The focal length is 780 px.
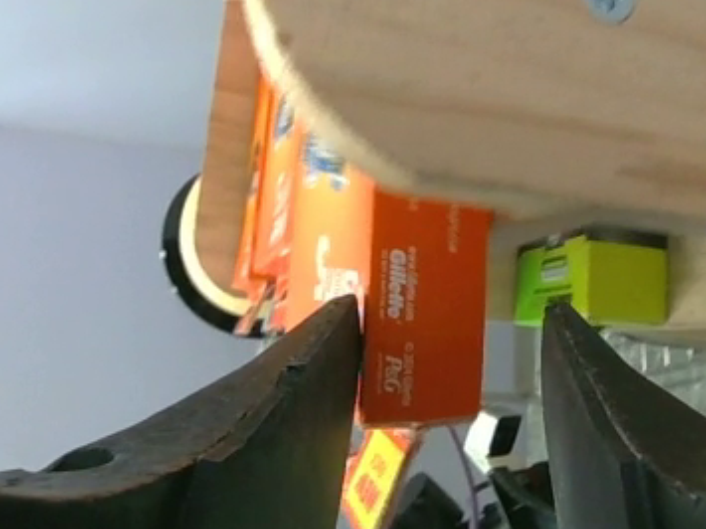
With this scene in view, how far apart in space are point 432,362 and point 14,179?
1.002 m

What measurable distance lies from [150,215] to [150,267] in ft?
0.225

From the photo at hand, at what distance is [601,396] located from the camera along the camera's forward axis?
92 mm

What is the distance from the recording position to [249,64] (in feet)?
1.643

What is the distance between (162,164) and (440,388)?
0.988 m

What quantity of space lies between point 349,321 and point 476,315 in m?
0.027

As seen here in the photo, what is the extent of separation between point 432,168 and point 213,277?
0.384 m

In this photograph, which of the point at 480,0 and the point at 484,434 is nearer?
the point at 480,0

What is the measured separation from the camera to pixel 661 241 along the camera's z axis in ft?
1.445

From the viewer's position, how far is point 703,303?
40.6cm

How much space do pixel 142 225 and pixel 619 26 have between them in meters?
0.997

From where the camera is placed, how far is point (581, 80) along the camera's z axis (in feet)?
0.399

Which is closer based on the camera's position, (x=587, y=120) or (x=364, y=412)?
(x=587, y=120)

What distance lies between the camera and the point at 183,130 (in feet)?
3.483

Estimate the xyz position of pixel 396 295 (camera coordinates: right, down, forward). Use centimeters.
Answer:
(0.9, 0.6, 14.8)

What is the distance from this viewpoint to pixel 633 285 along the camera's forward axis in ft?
1.425

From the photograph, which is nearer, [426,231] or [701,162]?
[701,162]

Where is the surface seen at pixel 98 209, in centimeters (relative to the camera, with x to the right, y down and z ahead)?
(-32.2, -7.2, 106.1)

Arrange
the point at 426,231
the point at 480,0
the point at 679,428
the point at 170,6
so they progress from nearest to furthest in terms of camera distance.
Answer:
the point at 679,428, the point at 480,0, the point at 426,231, the point at 170,6

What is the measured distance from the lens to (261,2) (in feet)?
0.368

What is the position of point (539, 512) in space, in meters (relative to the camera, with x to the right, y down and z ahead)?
(0.156, 0.207, 0.648)

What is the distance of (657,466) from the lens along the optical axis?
0.069m

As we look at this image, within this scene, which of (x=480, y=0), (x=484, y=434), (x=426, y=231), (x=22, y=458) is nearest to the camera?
(x=480, y=0)
